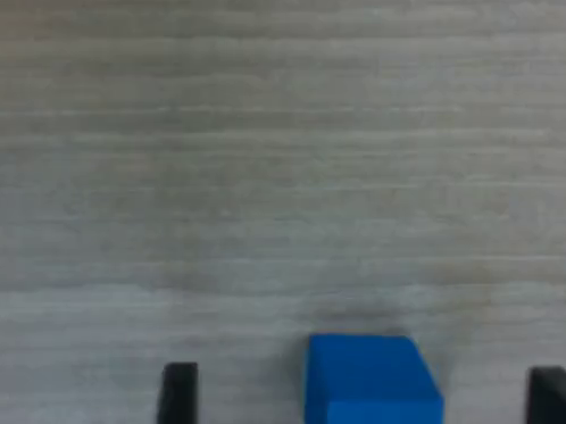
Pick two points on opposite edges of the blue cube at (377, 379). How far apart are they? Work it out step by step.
Actual size ≈ 3.0 cm
Edge pixels: (306, 379), (432, 379)
Apparent size = 432 − 306 = 126 px
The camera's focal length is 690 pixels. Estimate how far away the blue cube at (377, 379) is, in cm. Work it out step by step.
Depth = focal length × actual size / apparent size = 690 × 3.0 / 126 = 16.4 cm
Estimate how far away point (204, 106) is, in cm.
15.6
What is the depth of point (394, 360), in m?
0.162
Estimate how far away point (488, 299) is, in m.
0.170
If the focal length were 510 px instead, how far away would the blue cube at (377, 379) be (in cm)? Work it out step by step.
Depth = focal length × actual size / apparent size = 510 × 3.0 / 126 = 12.1 cm
